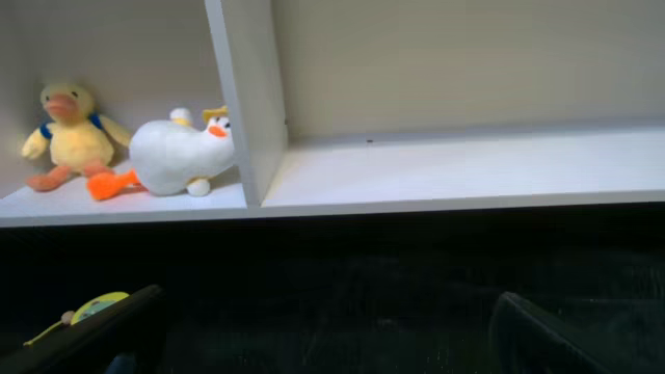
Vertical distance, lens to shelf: 16 centimetres
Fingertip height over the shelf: 9 centimetres
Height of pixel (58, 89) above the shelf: 10 centimetres
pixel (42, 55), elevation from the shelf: 13 centimetres
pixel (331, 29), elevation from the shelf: 13 centimetres
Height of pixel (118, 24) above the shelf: 16 centimetres
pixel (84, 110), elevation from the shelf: 7 centimetres
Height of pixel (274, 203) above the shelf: 0 centimetres
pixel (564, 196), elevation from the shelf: 0 centimetres
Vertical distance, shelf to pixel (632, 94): 3 centimetres
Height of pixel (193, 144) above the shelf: 5 centimetres
